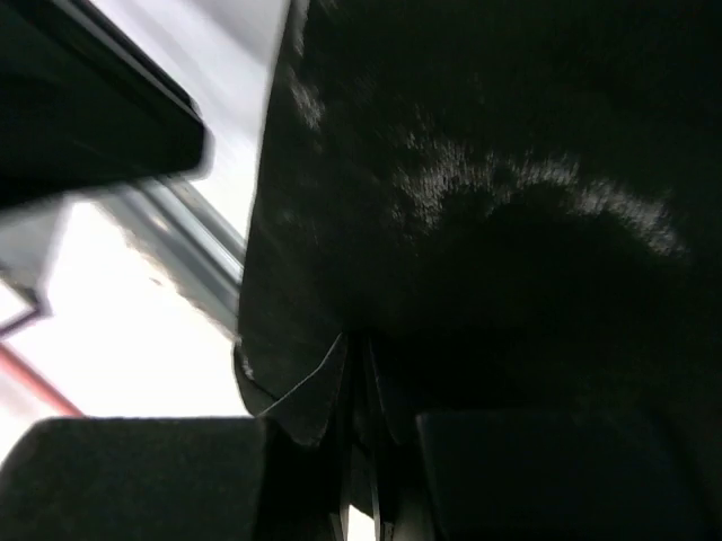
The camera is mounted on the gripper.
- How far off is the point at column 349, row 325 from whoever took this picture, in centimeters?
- 13.7 cm
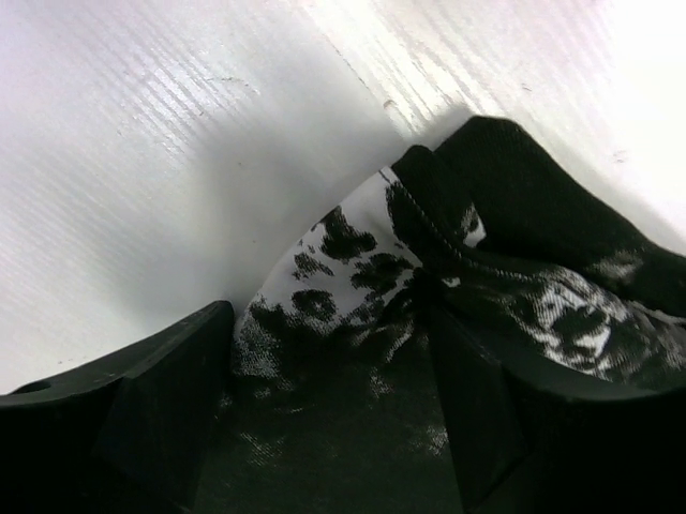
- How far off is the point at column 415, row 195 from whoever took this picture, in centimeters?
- 10.8 cm
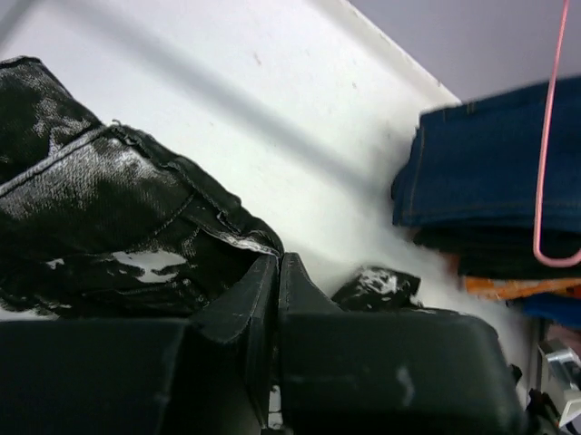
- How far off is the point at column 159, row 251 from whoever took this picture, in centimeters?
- 14.6 cm
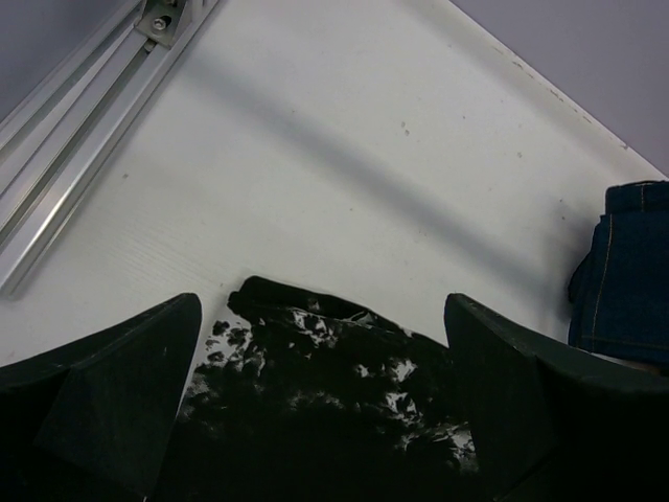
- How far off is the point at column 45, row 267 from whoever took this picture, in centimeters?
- 33.0 cm
